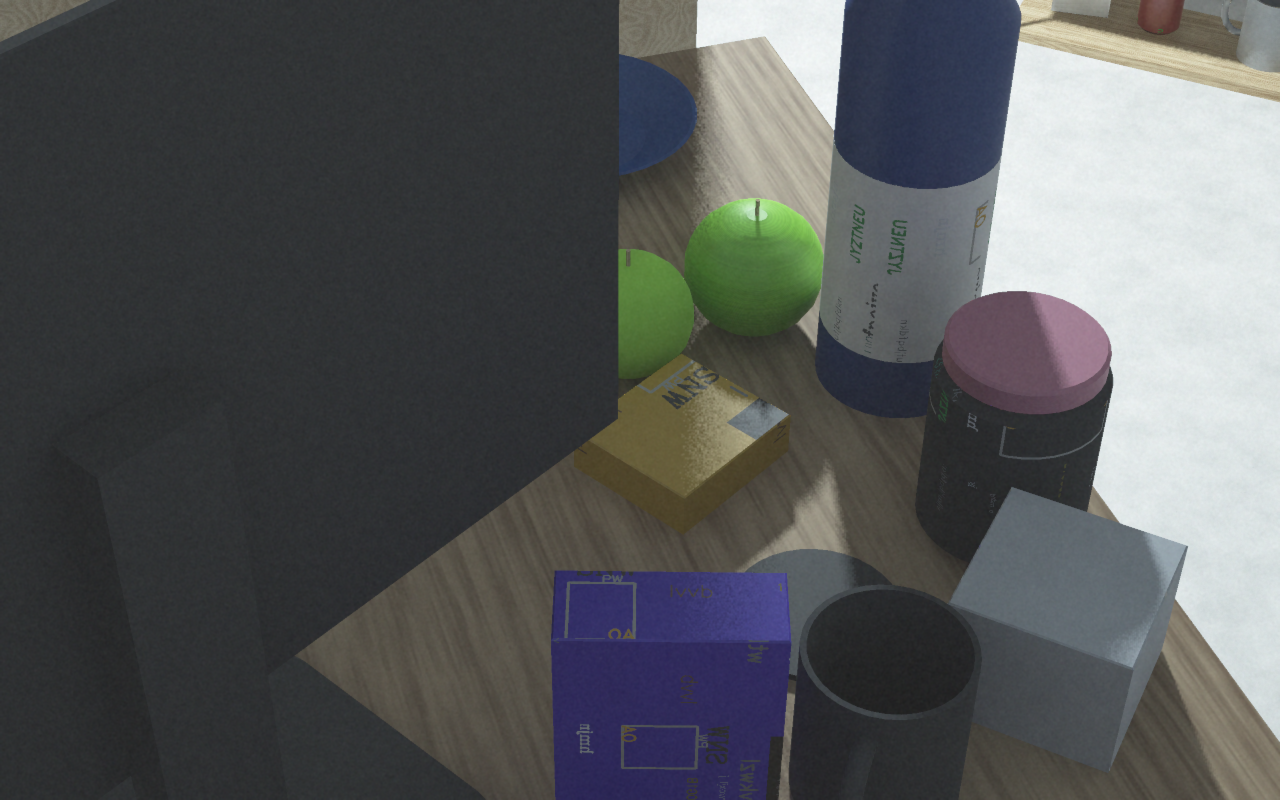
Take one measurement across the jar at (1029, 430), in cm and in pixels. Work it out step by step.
Real size ≈ 8.6 cm
Opposite edges: (926, 417), (1101, 440)
Size in pixels = √((1101 - 926)² + (440 - 417)²) = 177 px
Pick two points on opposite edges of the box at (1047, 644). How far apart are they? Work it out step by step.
Real size ≈ 11.2 cm
Opposite edges: (1013, 736), (1096, 515)
Size in pixels = √((1096 - 1013)² + (736 - 515)²) = 236 px
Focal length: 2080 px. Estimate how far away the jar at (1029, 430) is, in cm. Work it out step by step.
Depth = focal length × real size / size in pixels = 2080 × 8.6 / 177 = 101.1 cm
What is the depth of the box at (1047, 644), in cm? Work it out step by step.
Depth = focal length × real size / size in pixels = 2080 × 11.2 / 236 = 98.7 cm
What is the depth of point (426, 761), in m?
0.96
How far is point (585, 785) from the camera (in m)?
0.87
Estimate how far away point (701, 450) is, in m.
1.10
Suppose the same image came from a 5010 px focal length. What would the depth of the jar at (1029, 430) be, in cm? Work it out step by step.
Depth = focal length × real size / size in pixels = 5010 × 8.6 / 177 = 243.4 cm
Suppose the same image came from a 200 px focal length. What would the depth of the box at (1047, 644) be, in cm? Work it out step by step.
Depth = focal length × real size / size in pixels = 200 × 11.2 / 236 = 9.5 cm
